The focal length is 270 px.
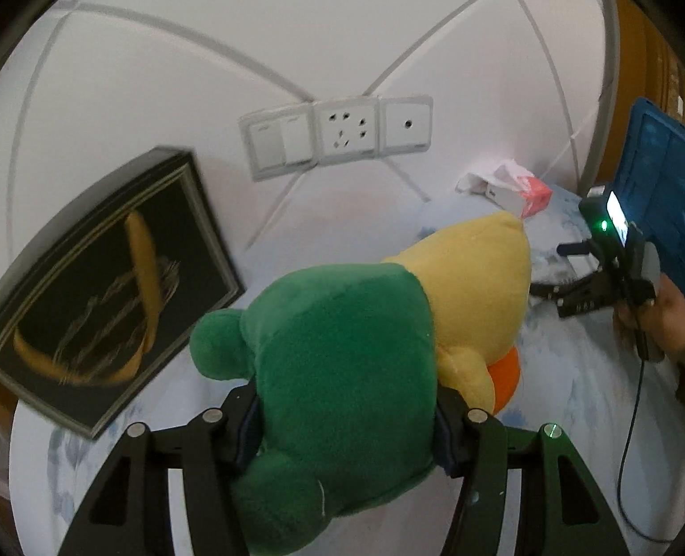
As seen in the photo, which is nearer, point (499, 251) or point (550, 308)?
point (499, 251)

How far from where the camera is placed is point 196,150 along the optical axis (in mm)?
262

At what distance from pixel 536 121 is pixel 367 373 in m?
0.585

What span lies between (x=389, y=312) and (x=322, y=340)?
0.025 m

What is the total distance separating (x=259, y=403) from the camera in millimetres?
89

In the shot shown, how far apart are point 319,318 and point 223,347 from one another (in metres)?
0.059

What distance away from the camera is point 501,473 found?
4.8 centimetres

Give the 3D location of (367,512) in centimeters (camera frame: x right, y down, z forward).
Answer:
(1.9, 17.2, 14.7)

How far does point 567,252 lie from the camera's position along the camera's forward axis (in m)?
0.275

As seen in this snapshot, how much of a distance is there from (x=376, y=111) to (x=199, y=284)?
0.292 metres

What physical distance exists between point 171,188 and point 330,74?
0.219 m

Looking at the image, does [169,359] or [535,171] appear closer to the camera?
[169,359]

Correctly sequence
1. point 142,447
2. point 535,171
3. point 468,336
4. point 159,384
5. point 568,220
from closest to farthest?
point 142,447 → point 468,336 → point 159,384 → point 568,220 → point 535,171

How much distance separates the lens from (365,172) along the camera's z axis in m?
0.362

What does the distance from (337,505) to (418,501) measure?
0.432ft

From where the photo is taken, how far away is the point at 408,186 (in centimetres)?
40.2

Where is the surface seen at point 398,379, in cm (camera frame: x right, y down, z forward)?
(1.8, 3.3, 8.5)

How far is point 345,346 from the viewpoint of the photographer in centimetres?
8.6

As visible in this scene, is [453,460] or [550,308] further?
[550,308]

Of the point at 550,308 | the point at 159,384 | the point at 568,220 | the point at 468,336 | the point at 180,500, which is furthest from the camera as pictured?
the point at 568,220

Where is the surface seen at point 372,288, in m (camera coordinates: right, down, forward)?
(0.011, 0.004, 0.099)

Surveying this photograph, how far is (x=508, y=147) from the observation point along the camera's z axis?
1.320 feet

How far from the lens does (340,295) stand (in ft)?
0.313
